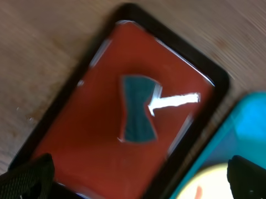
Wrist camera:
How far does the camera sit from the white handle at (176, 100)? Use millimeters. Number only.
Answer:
267
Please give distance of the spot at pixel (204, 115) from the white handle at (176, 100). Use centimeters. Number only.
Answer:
5.0
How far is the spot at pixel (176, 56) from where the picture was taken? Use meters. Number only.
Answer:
0.262
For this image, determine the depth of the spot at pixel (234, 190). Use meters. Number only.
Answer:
0.088
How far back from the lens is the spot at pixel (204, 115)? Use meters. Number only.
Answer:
0.272
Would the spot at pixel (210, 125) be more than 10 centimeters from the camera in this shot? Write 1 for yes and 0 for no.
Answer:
1
